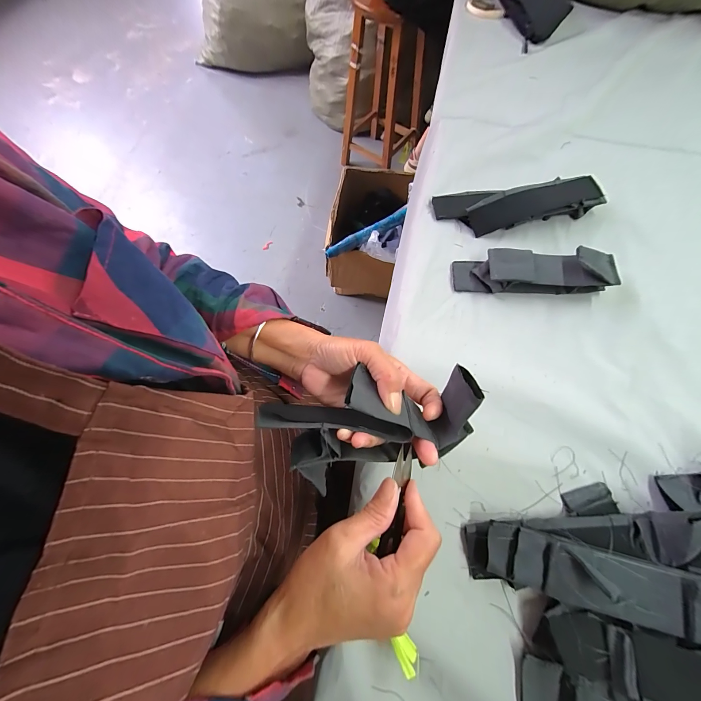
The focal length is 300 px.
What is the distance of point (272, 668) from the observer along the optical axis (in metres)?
0.185

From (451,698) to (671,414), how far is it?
1.172ft

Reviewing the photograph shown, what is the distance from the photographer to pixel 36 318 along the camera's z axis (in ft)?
0.412

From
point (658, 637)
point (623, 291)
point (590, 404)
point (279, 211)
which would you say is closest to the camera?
point (658, 637)

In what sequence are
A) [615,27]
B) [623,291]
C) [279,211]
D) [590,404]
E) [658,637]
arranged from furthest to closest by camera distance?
1. [279,211]
2. [615,27]
3. [623,291]
4. [590,404]
5. [658,637]

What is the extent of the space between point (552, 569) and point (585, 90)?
2.452 ft

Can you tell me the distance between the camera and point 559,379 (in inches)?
13.68

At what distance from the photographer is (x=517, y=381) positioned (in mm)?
343

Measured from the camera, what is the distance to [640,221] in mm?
430

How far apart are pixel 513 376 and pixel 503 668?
260mm

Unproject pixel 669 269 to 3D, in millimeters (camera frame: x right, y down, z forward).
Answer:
(432, -109, 407)

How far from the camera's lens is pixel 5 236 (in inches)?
5.44

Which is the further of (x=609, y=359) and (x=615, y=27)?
(x=615, y=27)

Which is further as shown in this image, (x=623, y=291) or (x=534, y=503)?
(x=623, y=291)

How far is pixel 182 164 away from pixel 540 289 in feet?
6.136

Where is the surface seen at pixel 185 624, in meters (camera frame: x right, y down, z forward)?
(-0.089, 0.147, 0.162)

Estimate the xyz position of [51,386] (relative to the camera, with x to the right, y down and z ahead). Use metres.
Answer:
(-0.122, 0.015, 0.123)

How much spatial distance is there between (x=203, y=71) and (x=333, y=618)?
8.771 feet

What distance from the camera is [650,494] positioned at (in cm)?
29.9

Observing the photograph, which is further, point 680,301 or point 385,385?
point 680,301

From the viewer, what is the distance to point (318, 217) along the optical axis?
137.9cm

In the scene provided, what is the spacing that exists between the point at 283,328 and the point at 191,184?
5.293 ft

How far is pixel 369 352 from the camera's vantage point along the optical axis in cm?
24.3
